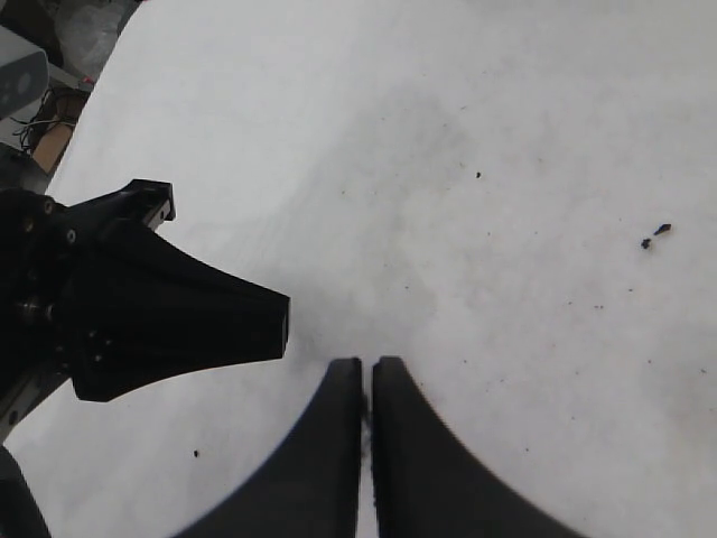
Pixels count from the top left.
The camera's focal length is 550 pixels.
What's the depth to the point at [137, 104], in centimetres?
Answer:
51.3 centimetres
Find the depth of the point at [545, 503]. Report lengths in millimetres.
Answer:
178 millimetres
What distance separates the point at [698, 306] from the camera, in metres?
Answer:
0.172 metres
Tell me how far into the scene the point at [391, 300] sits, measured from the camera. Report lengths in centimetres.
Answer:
24.6 centimetres
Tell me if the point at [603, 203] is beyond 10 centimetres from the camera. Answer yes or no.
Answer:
Yes
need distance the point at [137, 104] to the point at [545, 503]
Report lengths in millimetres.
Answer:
478 millimetres
